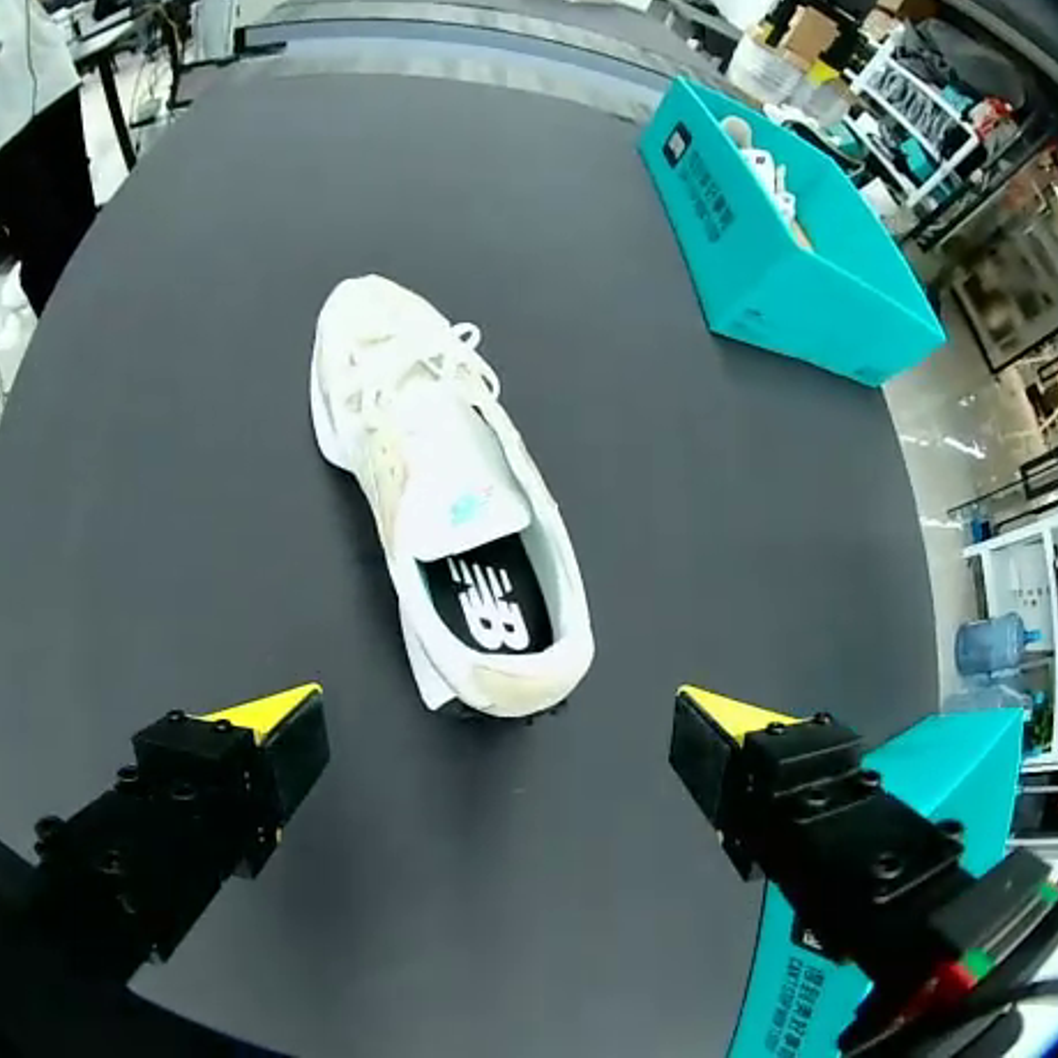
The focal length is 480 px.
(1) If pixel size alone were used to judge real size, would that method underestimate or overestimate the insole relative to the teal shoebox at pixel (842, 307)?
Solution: overestimate
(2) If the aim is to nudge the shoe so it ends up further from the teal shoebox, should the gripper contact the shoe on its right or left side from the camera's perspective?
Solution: right
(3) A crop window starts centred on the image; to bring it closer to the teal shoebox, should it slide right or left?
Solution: right
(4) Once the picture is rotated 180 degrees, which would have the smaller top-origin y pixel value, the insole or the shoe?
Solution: the insole
